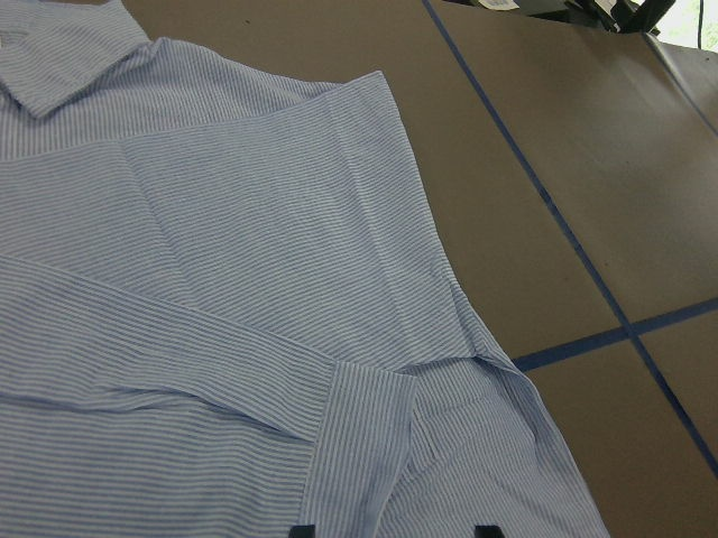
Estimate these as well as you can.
the camera and the spot at <592, 133> more than 100 centimetres apart? (Y/N)
N.
I need to know: is the spot at <164, 89> nearer the camera than the spot at <38, 213> is? (Y/N)
N.
Estimate depth: the spot at <168, 163>. [cm] Just the number.
30.9
